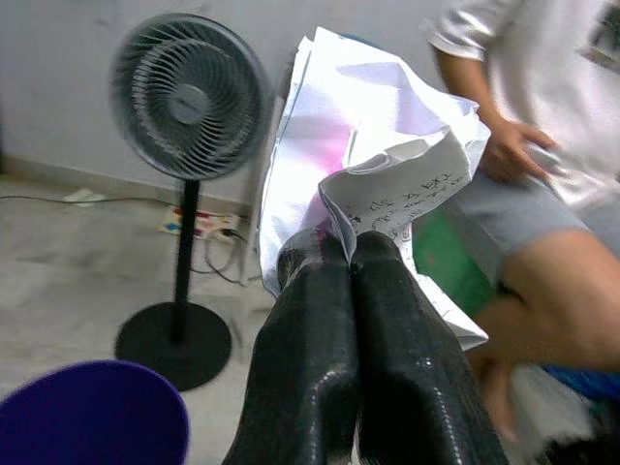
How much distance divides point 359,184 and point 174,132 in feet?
2.013

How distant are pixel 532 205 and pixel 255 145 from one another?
18.17 inches

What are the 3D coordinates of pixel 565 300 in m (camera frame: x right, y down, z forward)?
(0.357, 0.100, 0.550)

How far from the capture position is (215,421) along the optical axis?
2.837ft

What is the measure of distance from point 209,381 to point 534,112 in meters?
0.890

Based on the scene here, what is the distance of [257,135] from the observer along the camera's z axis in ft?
2.113

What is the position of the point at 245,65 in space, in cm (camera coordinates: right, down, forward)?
(-9.8, -25.3, 60.9)

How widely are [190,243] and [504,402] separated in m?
0.751

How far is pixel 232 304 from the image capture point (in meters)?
1.178

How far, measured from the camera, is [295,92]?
0.405ft

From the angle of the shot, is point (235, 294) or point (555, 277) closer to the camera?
point (555, 277)

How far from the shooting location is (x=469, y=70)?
2.382ft

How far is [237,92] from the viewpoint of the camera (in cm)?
62.5

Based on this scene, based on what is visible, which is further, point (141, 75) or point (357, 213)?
point (141, 75)

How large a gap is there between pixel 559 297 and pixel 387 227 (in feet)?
1.858

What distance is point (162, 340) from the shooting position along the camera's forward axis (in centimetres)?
98.6

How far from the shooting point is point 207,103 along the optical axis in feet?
2.049

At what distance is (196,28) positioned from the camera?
23.20 inches

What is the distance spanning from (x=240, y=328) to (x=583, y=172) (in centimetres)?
88.3

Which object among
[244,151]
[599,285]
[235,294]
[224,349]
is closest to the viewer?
[599,285]

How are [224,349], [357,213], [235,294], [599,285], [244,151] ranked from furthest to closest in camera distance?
[235,294] > [224,349] > [244,151] > [599,285] > [357,213]

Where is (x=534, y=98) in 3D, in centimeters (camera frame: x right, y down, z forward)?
(40.3, -23.4, 70.4)

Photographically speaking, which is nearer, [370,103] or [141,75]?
[370,103]
